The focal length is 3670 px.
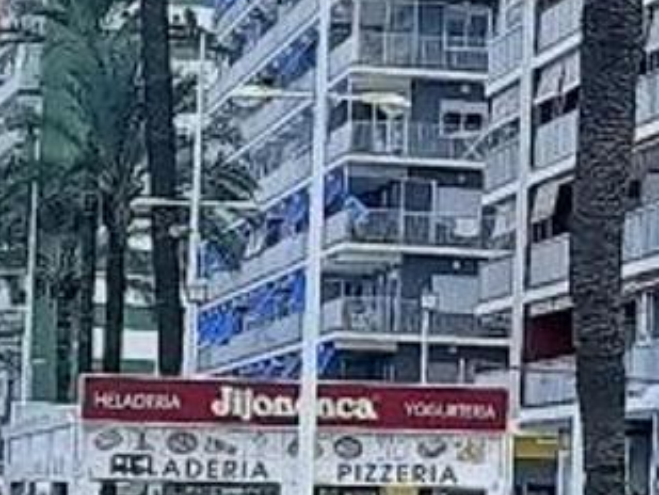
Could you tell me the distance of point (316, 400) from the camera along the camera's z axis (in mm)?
41552

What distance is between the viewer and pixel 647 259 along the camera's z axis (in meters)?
63.2

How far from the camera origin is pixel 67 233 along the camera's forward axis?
8025 cm

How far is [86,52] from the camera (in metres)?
69.0

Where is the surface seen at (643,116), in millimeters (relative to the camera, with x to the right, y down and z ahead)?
(5623, -2353, 65727)

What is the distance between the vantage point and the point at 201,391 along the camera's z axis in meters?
42.8

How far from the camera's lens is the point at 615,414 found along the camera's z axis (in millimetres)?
26026

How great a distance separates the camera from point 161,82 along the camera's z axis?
173 feet

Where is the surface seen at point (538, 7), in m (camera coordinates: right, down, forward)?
(4.35, -5.00, 76.34)

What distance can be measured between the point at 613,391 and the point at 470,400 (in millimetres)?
17618

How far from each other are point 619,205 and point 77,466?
56.9 ft

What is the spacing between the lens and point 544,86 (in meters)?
77.4

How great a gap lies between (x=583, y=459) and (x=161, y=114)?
88.3 ft

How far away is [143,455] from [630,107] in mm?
16936

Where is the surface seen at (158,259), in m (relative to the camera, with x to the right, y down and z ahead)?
(-2.43, 0.16, 52.80)

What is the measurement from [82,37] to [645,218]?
11.0m

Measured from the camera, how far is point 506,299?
7949 cm
